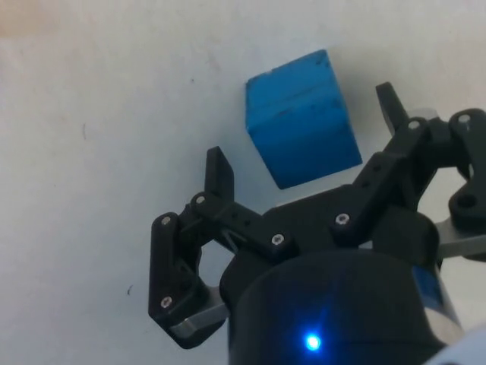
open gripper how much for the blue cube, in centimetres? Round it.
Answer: 5 cm
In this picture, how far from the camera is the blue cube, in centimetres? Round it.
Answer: 24 cm
